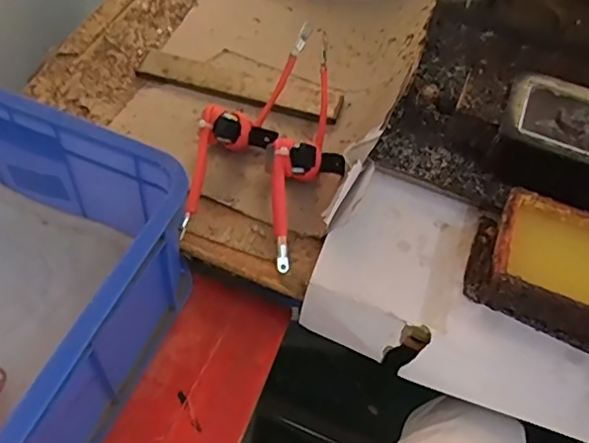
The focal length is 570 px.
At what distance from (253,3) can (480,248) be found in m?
0.589

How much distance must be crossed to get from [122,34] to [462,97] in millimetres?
522

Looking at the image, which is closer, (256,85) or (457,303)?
(457,303)

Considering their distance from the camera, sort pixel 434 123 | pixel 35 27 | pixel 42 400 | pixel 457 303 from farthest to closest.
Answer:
pixel 35 27 → pixel 434 123 → pixel 457 303 → pixel 42 400

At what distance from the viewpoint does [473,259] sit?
0.658m

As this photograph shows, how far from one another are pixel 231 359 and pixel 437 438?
23.6 cm

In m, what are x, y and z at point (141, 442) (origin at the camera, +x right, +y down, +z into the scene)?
(-0.155, 0.224, 0.574)

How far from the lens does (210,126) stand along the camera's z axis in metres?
0.701

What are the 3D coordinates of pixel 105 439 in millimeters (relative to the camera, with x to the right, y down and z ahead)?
(-189, 218, 567)

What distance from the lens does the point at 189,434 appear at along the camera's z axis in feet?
1.931

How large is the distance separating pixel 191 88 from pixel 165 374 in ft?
1.351

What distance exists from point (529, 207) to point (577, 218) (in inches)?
2.07

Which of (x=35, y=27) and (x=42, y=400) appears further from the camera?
(x=35, y=27)

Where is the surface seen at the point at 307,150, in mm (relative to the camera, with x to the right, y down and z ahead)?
(16, -84, 673)

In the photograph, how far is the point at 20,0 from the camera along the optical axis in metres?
1.696

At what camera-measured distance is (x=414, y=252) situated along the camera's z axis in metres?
0.666

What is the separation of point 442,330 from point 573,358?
13.9 centimetres

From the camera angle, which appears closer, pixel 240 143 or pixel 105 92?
pixel 240 143

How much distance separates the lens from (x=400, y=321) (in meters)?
0.608

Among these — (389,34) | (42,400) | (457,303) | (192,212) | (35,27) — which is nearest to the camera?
(42,400)

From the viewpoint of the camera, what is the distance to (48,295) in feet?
2.180

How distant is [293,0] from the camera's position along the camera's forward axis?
3.250 feet

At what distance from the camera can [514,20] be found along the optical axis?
1.048m
